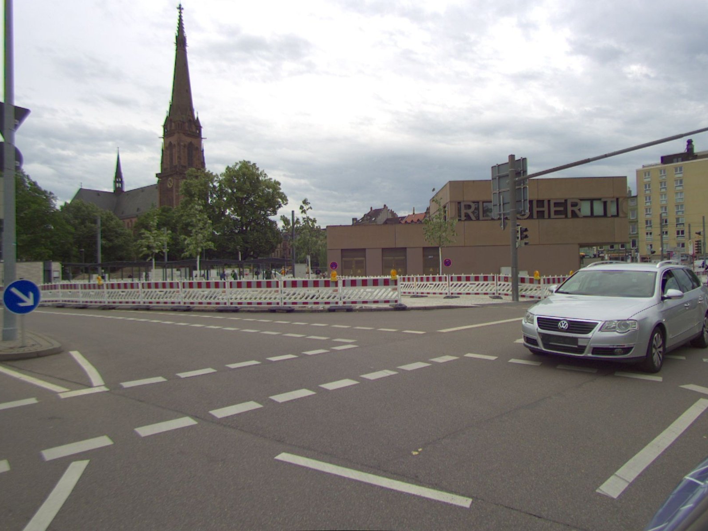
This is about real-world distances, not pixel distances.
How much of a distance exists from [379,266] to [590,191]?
52.7 ft

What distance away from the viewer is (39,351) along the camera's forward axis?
731 centimetres

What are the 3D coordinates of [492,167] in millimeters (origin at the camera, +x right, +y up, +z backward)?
(6466, 4374, -20589)

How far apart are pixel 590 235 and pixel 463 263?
30.5ft

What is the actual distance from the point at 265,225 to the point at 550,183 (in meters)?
54.3

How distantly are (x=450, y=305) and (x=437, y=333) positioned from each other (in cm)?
744

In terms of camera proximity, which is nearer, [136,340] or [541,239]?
[136,340]

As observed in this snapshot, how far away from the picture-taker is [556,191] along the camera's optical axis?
3199cm

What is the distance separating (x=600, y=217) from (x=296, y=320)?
28.0 metres

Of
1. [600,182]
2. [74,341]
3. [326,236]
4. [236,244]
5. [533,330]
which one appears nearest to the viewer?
[533,330]

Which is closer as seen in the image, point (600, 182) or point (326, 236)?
point (326, 236)

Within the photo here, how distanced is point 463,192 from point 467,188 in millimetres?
382

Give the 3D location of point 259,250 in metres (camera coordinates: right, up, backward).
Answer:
(-16.77, 2.59, -77.32)

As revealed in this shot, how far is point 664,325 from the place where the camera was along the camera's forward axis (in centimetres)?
629

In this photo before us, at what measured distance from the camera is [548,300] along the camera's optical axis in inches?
275

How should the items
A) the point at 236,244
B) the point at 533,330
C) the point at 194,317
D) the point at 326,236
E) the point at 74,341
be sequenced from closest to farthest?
the point at 533,330, the point at 74,341, the point at 194,317, the point at 326,236, the point at 236,244

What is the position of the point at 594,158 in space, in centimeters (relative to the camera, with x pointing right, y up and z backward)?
(907, 388, -1672)

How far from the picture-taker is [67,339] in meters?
9.18

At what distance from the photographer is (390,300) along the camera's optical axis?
1591 centimetres

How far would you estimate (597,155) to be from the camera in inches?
651

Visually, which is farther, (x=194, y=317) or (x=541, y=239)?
(x=541, y=239)

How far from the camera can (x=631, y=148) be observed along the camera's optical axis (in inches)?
621

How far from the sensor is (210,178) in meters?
78.4
